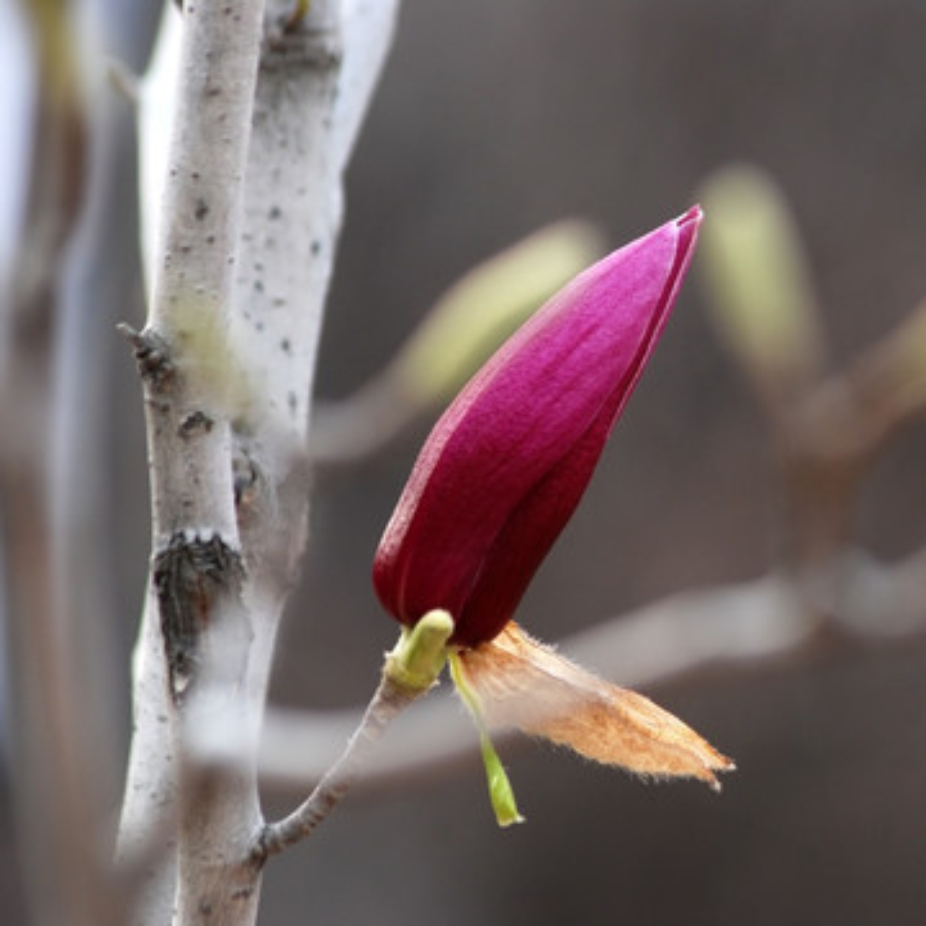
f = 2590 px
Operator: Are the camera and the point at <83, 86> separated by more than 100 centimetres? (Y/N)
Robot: N
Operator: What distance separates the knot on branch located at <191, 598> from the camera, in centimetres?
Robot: About 31.7 centimetres
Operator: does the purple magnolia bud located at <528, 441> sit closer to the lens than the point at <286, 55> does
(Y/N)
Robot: Y
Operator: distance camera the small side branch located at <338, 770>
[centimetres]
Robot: About 31.6 centimetres
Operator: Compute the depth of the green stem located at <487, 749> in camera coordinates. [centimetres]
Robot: About 32.7 centimetres
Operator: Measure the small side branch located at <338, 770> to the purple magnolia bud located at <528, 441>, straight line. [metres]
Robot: About 0.047 metres
